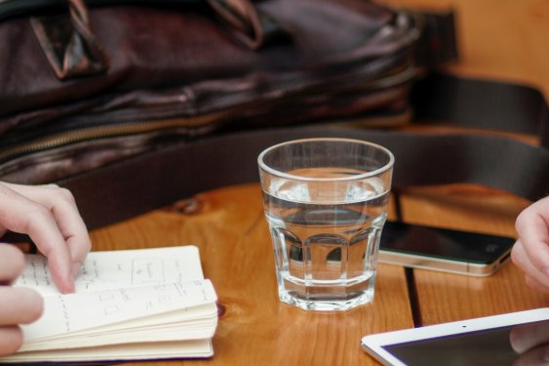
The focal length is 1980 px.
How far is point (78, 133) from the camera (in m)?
1.358
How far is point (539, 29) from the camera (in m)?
1.775
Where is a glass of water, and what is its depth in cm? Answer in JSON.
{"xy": [326, 218], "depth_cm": 118.4}
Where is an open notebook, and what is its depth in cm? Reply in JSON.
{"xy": [121, 308], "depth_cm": 113.2}
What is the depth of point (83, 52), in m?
1.337
